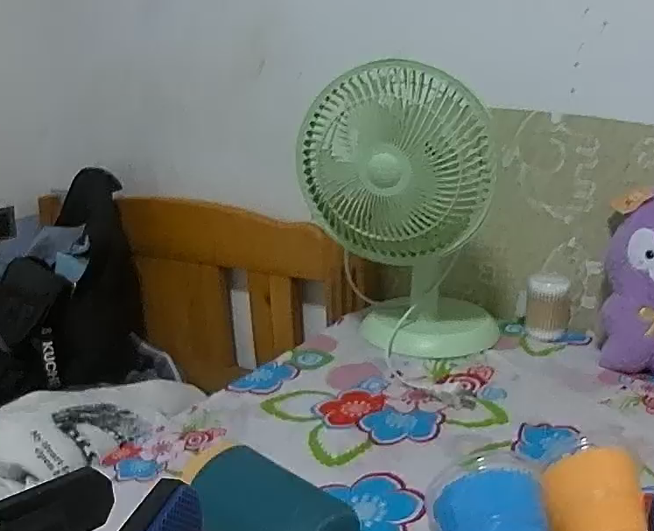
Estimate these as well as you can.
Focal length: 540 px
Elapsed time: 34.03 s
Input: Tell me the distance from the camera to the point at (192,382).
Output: 1075 mm
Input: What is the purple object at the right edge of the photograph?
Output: A plush toy
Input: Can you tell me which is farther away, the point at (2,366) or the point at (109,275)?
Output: the point at (109,275)
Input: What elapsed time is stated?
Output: 34.03 s
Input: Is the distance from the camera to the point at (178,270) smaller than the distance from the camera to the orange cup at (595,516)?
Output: no
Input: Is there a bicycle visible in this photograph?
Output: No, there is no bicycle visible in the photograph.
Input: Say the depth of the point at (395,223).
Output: 552 mm
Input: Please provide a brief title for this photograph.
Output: Household Items on a Floral Cloth
